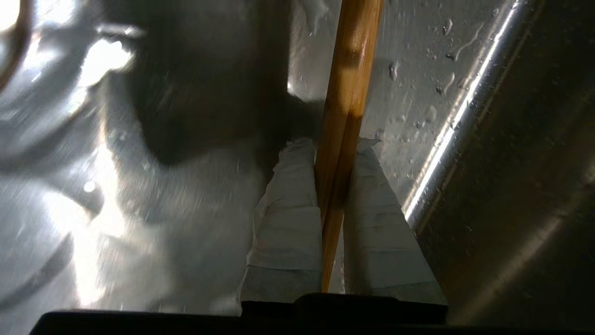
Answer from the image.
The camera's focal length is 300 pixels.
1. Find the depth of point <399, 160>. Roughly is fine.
Estimated at 17 cm.
